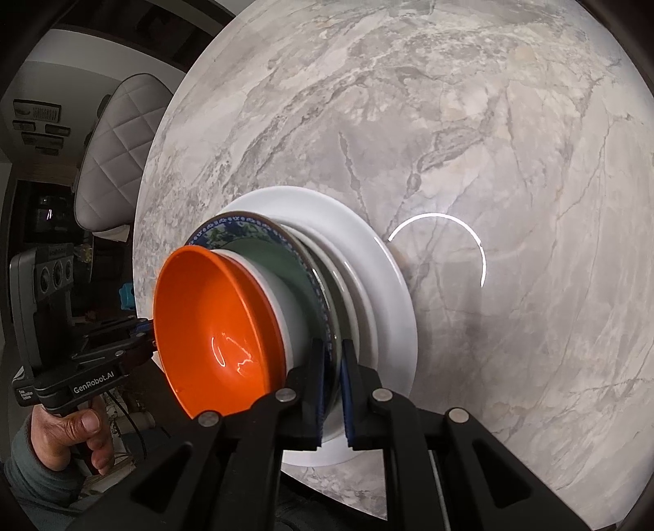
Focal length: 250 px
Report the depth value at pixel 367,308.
about 13.7 centimeters
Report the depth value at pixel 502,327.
about 12.6 centimeters
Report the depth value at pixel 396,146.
about 15.4 centimeters
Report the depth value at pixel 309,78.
about 18.7 centimeters
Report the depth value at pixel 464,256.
about 13.8 centimeters
